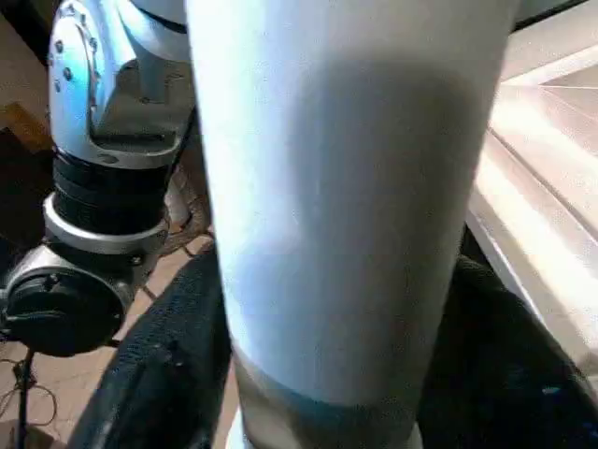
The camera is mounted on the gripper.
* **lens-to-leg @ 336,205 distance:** 0.048 metres
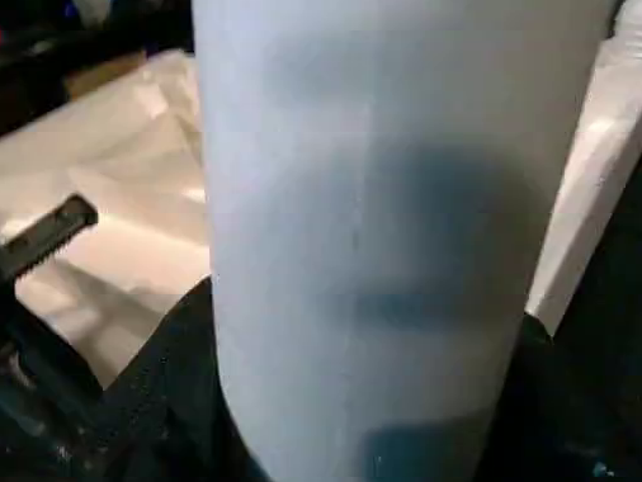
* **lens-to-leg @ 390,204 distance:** 0.051 metres
